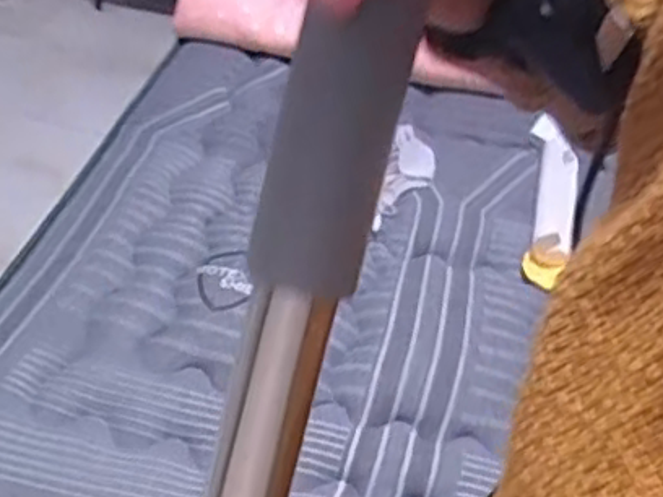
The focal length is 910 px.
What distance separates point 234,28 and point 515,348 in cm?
70.5

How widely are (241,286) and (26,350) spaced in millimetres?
256

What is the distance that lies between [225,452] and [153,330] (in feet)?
2.622

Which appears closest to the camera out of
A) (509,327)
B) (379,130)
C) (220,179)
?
(379,130)

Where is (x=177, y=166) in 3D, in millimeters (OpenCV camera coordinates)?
(-211, -113, 1240)

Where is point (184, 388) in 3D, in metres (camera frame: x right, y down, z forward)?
(-0.160, 0.153, 0.984)

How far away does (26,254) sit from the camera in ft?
3.544

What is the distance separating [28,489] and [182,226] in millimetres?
401

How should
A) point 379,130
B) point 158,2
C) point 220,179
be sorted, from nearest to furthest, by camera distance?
1. point 379,130
2. point 220,179
3. point 158,2

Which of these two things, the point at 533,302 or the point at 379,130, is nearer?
the point at 379,130

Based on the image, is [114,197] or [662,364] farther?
[114,197]

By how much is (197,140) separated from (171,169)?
0.068 m

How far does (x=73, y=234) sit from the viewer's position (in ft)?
3.637

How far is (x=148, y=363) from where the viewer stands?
1010mm

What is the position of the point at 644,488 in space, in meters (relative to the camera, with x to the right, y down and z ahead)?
(0.084, 0.064, 0.245)

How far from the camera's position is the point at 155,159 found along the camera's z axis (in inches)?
48.82

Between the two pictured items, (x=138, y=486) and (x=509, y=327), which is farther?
(x=509, y=327)

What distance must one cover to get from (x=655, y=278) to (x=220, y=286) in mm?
848

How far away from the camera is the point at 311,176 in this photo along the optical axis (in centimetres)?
24.1

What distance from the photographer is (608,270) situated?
0.279m

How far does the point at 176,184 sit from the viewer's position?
47.87 inches

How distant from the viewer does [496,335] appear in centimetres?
108.3

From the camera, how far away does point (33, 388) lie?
96.4 cm
